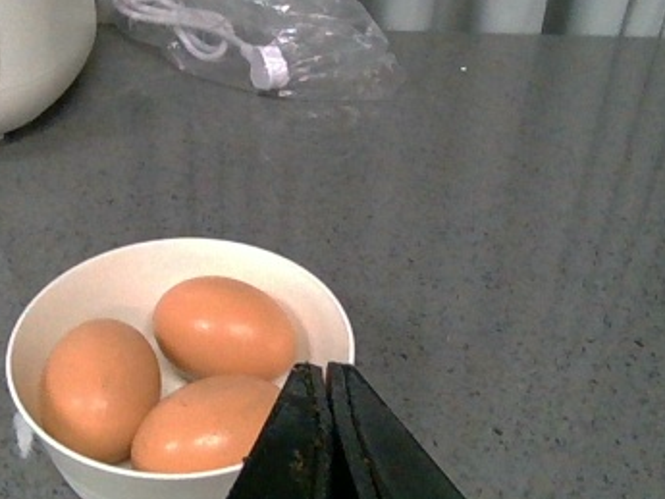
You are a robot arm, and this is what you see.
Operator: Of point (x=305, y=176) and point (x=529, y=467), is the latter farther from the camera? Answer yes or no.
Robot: No.
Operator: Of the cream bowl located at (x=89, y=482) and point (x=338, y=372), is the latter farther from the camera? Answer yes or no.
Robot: No.
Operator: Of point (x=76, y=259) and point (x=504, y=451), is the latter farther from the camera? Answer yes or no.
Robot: No.
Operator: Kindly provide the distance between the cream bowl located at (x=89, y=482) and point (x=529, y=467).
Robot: 158 millimeters.
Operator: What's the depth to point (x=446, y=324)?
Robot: 355 millimeters.
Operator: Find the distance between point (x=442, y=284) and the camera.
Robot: 380 millimeters.
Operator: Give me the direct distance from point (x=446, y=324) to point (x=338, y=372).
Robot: 262 millimeters.
